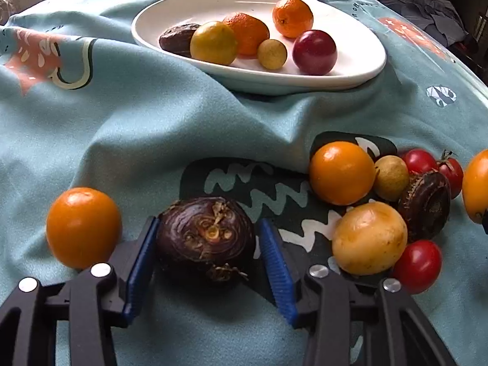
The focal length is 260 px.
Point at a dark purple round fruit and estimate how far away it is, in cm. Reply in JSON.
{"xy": [205, 239], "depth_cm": 9.8}
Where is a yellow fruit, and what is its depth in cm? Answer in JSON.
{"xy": [214, 43], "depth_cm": 17.8}
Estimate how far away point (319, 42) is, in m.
0.18
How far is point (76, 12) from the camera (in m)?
0.26
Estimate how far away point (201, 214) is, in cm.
10.6
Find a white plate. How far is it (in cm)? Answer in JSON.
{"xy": [362, 56], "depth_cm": 20.6}
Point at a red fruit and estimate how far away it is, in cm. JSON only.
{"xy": [314, 49], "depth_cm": 17.8}
